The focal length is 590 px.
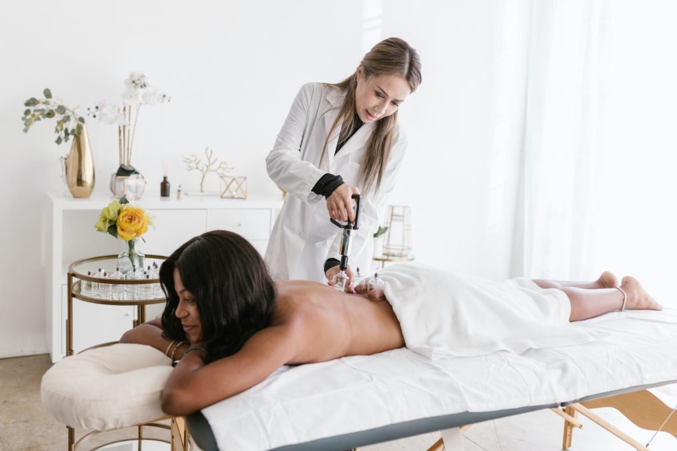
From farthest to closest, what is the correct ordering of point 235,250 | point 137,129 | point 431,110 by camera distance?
point 431,110, point 137,129, point 235,250

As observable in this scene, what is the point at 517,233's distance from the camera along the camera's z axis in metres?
4.31

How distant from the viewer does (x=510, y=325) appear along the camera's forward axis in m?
1.65

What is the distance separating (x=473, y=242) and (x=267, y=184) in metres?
1.61

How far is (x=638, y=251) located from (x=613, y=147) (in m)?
0.61

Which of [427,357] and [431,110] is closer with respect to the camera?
[427,357]

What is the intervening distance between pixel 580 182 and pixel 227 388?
3039 mm

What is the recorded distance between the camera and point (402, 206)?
372 centimetres

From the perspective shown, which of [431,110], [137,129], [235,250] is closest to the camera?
[235,250]

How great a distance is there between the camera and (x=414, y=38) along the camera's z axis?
150 inches

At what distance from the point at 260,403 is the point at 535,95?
3.51 metres

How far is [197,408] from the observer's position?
3.70 feet

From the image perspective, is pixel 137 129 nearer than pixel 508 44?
Yes

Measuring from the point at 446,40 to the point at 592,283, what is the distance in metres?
2.29

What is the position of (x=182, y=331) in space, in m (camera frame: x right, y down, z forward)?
(-0.37, 0.25, 1.41)

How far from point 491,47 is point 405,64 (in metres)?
2.57

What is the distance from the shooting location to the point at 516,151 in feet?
13.9

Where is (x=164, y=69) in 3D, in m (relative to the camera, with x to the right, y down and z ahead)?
(-0.93, -0.83, 3.15)

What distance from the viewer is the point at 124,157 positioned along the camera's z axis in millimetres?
3037

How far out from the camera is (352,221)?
62.8 inches

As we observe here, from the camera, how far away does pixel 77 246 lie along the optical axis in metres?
3.05

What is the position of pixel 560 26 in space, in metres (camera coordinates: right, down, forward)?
(1.42, -1.28, 3.80)

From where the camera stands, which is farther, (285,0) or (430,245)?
(430,245)
